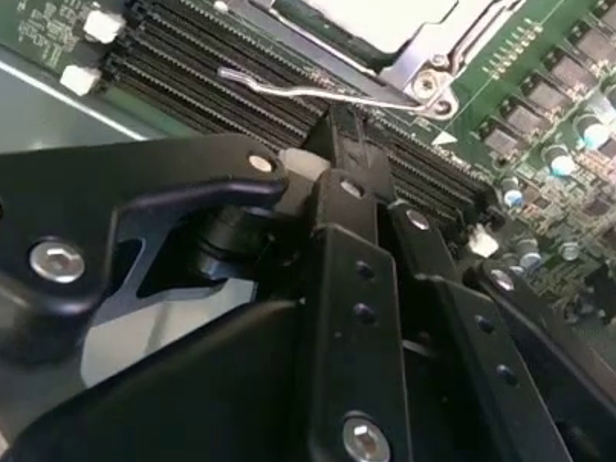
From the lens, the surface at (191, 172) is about 10 centimetres away.
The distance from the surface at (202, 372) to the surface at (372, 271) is 3 centimetres.
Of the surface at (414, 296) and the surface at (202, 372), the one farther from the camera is the surface at (414, 296).
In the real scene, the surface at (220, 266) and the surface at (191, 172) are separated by 2 centimetres, point to point.
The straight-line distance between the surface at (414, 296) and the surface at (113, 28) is 12 centimetres.
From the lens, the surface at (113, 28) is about 17 centimetres away.
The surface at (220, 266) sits 11 centimetres from the camera.
